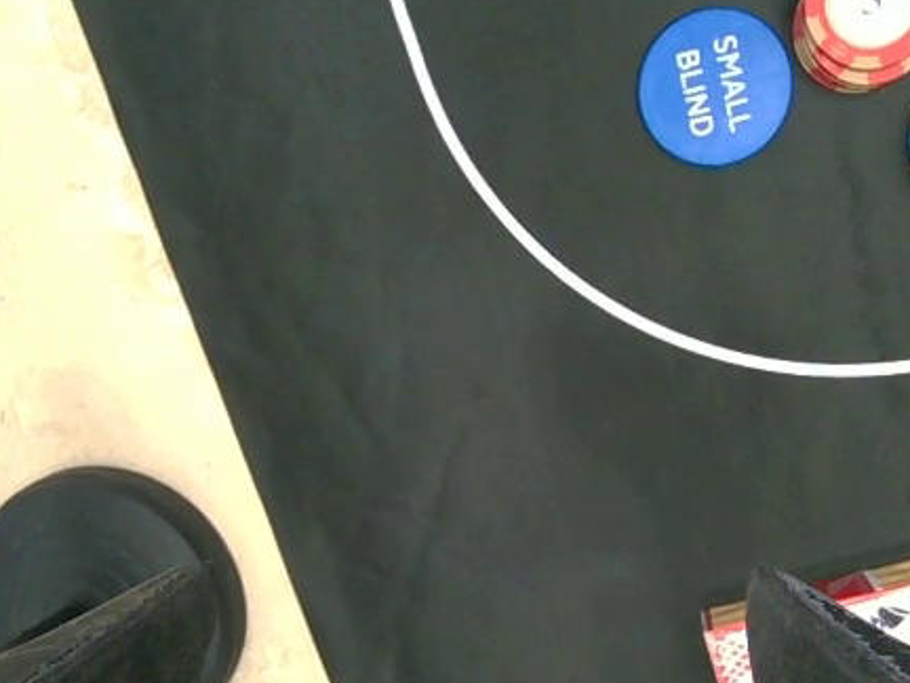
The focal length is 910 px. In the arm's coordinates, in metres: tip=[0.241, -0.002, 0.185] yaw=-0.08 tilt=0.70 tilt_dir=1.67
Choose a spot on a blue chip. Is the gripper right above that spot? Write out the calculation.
Blue chip: at (715, 74)
Where the gripper would land: (573, 427)
Gap right in the image ≈ 0.045 m
Gap up in the image ≈ 0.116 m
Image right, in the arm's axes = (cos(yaw), sin(yaw)) = (cos(-0.08), sin(-0.08)) = (0.997, -0.080)
Image up, in the arm's axes = (-sin(yaw), cos(yaw)) = (0.080, 0.997)
Move = gap right * image right + gap up * image up = 0.045 * (0.997, -0.080) + 0.116 * (0.080, 0.997) = (0.054, 0.112) m
Goal = tip + move = (0.241, -0.002) + (0.054, 0.112) = (0.295, 0.110) m
Length of the move = sqrt(0.054^2 + 0.112^2) = 0.124 m
Lined up (within 0.02 m)? 0.124 >= 0.02, so no
